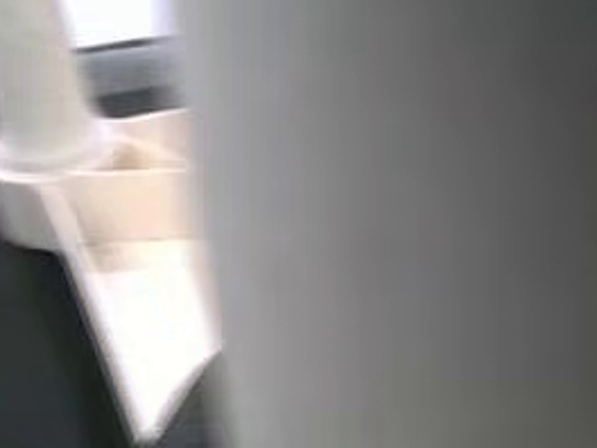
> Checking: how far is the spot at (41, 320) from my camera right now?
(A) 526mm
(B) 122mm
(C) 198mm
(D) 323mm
D
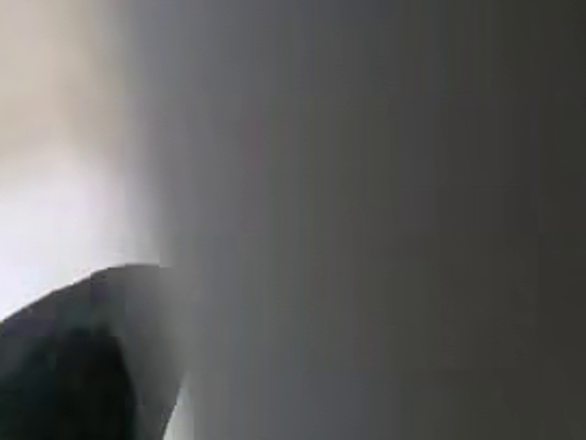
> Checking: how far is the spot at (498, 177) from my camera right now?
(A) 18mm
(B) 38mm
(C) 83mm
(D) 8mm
C
